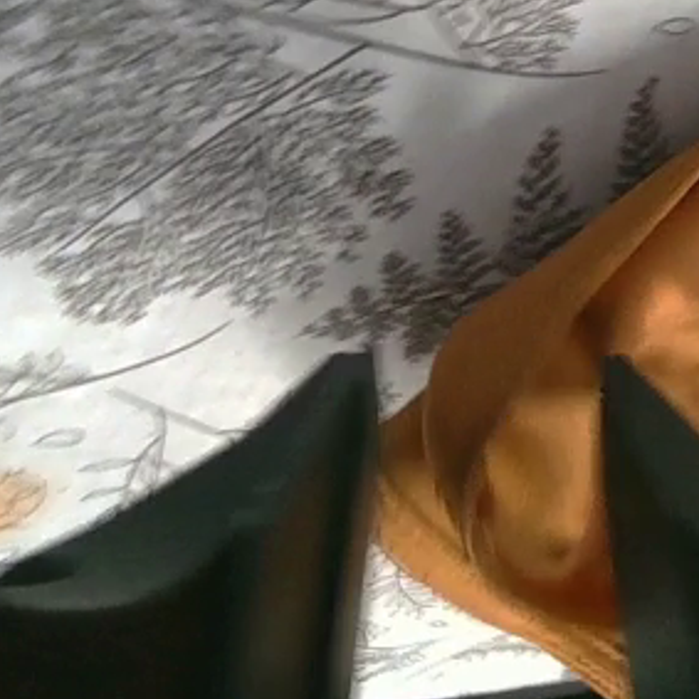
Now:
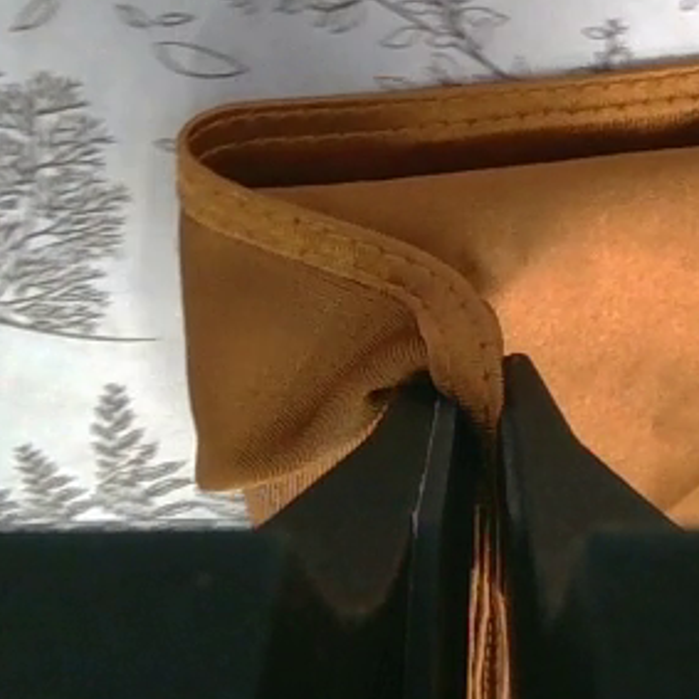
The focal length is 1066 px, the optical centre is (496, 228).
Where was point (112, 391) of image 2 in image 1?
[548, 135]
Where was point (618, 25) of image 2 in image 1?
out of view
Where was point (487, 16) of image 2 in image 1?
out of view
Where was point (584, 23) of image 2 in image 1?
out of view
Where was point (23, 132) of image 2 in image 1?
out of view
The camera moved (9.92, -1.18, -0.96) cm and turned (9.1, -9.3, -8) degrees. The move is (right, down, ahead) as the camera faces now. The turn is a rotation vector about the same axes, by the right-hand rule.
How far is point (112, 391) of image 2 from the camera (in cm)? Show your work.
Same point in image 1: (548, 135)
Lens distortion: small
Without the rotation = (548, 135) rotated by (-9.1, 9.3, 8) degrees = (725, 325)
Parallax in x = 725 - 112 = 613 px
Pixels from centre = 725 - 496 = 229 px
Depth = (focal length * move right - pixels from centre * move ahead) / parallax = (1066 * 9.92 - 229 * (-0.96)) / 613 = (10574.72 - (-219.84)) / 613 = 10794.56 / 613 = 17.6 cm
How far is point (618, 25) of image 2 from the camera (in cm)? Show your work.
Same point in image 1: out of view, so can't triangulate
Depth by eye ≈ 14.9 cm
